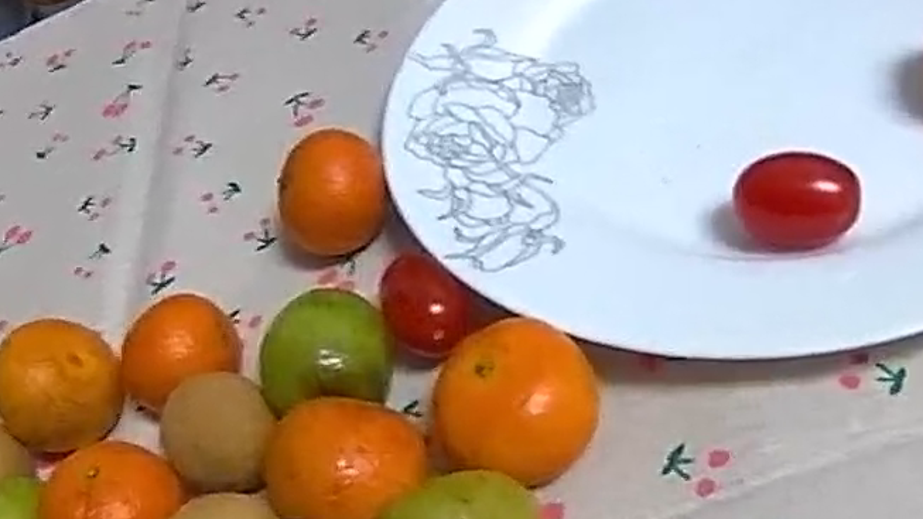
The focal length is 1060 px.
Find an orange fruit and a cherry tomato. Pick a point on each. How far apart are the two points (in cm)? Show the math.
Orange fruit: at (338, 457), depth ≈ 19.3 cm
Cherry tomato: at (795, 201), depth ≈ 20.4 cm
Difference across the image ≈ 10.3 cm
Depth difference = 20.4 − 19.3 = 1.1 cm
Total distance = √(difference across the image² + depth difference²) = √(10.3² + 1.1²) = 10.4 cm
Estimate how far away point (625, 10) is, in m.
0.293
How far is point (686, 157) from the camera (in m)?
0.245
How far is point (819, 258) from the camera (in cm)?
20.6
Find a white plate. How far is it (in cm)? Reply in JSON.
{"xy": [574, 118], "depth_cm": 26.8}
